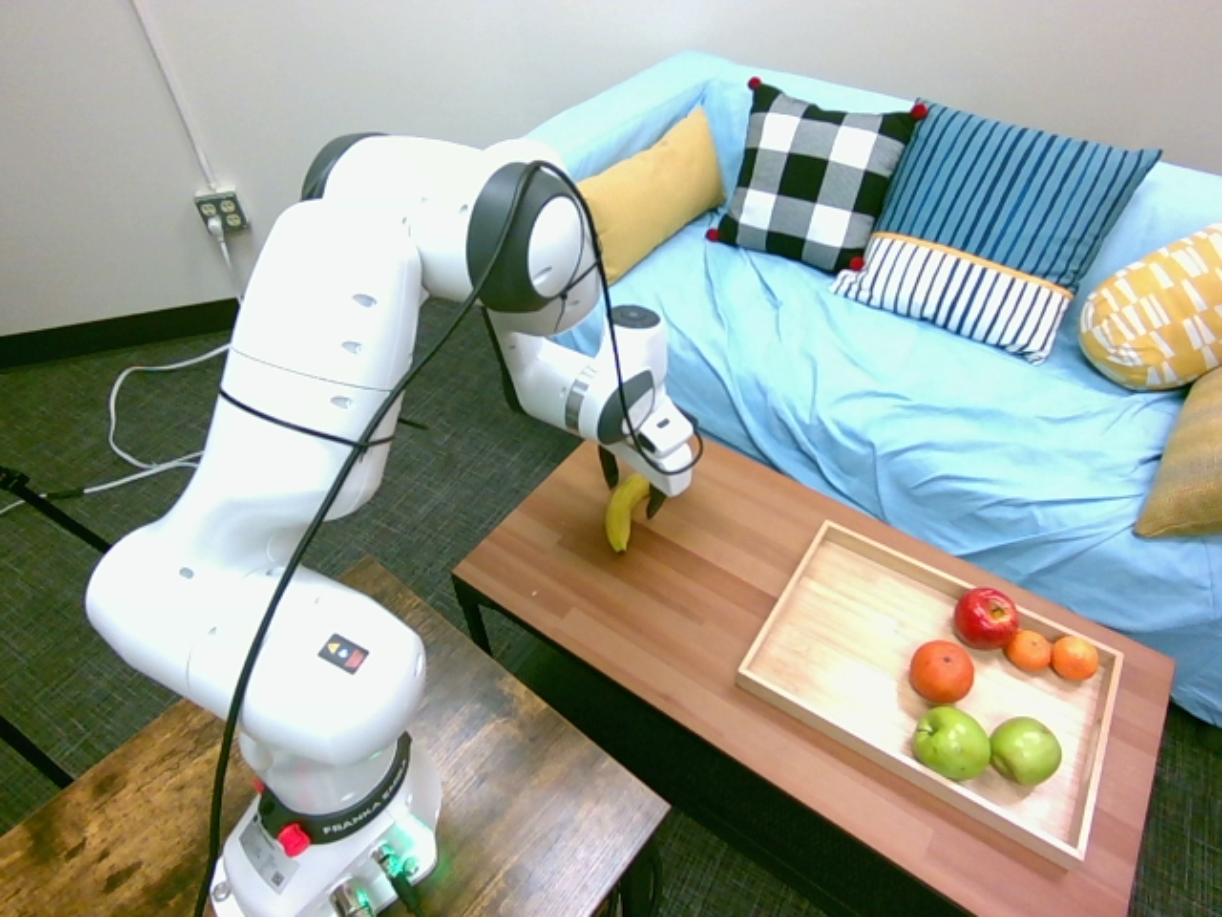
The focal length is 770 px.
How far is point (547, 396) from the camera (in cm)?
93.2
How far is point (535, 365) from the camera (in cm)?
90.8
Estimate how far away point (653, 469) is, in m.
1.076
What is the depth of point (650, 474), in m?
1.092
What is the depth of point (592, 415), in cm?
91.4
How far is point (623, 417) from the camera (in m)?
0.907
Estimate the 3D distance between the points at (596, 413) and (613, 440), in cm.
4.0
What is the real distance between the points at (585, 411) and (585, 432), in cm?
3.1
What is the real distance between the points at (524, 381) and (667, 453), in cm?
22.3
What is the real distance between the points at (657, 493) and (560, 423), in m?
0.243
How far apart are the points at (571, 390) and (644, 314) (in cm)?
13.8
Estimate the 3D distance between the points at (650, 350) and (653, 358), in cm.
1.4
